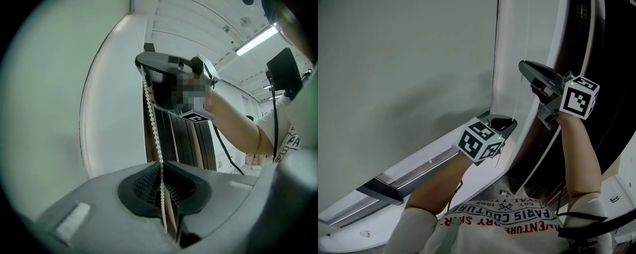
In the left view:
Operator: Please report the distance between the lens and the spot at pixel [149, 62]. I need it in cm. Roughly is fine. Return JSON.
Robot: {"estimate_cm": 11}
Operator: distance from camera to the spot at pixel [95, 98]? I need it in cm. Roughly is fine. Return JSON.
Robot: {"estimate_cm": 23}
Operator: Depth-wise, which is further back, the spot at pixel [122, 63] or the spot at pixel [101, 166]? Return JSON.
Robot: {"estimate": "spot at pixel [122, 63]"}
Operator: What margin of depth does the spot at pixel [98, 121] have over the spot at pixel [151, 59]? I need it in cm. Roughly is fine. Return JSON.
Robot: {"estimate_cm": 12}
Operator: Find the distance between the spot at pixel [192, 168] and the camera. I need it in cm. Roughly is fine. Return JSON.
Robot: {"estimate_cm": 8}
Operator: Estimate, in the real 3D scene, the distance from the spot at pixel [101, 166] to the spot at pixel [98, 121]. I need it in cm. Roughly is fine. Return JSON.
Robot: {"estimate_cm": 16}
